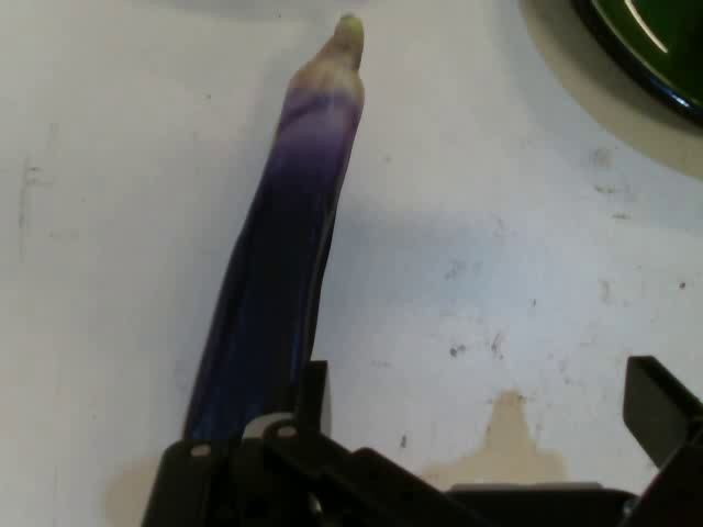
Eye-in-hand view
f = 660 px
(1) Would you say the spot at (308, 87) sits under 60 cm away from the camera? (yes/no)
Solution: yes
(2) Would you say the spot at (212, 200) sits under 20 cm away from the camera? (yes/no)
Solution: no
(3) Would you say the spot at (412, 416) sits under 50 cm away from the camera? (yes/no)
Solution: yes
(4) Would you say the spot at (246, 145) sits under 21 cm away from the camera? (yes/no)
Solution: no
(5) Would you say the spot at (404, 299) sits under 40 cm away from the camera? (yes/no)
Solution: yes
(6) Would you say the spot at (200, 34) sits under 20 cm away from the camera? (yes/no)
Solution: no
